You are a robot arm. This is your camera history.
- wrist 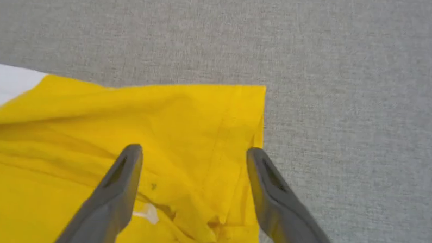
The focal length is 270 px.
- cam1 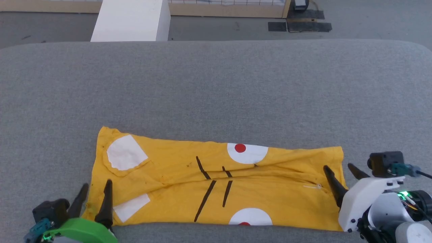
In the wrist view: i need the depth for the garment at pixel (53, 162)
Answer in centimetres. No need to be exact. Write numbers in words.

Fifteen centimetres

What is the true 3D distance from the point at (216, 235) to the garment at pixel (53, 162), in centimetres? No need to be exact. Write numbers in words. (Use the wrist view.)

Eleven centimetres

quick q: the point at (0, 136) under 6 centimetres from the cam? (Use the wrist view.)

Nope

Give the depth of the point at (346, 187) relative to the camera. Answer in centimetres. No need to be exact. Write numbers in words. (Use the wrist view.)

Fifteen centimetres

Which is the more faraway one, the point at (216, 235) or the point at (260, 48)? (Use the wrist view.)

The point at (260, 48)

